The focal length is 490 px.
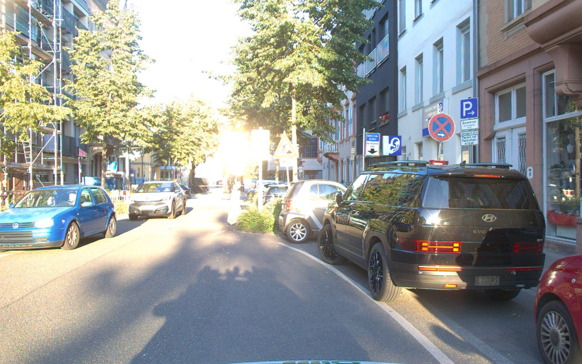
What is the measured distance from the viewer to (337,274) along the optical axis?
26.4ft

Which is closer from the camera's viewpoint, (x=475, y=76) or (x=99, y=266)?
(x=99, y=266)

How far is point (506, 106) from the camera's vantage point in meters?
13.9

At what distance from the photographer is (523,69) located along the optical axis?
40.1 ft

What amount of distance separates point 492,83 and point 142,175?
57.7 metres

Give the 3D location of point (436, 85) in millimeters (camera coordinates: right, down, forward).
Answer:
(5258, -3332, 18342)

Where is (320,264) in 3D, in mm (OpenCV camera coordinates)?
(450, 1495, 9033)

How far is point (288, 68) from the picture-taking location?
1677 cm

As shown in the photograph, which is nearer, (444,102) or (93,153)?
(444,102)

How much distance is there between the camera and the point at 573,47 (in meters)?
8.99

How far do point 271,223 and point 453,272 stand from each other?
10.0 m

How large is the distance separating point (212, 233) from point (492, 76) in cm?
922

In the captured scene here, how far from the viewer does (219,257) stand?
9.79 m

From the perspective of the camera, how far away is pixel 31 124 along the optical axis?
49.2 ft

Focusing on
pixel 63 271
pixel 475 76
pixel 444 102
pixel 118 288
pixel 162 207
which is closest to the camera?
pixel 118 288

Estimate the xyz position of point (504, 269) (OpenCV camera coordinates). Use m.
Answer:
(2.31, 0.95, 5.42)

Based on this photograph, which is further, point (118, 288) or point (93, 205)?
point (93, 205)

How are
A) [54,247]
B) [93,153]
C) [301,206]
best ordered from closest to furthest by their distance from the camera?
[54,247]
[301,206]
[93,153]

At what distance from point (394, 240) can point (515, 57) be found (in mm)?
8566

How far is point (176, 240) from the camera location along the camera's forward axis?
1285 cm

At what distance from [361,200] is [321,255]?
2830 mm

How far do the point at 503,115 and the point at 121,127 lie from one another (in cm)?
1790

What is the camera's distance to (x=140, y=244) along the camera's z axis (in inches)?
471
